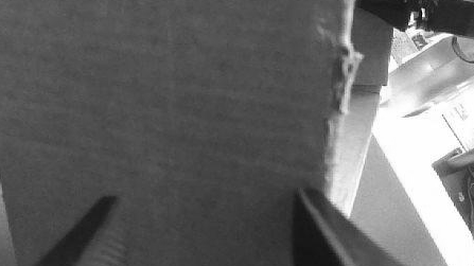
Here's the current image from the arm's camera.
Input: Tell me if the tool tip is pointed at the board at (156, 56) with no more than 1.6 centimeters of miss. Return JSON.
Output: {"answer": false}
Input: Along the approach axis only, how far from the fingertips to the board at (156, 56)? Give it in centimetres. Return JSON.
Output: {"answer_cm": 1.4}
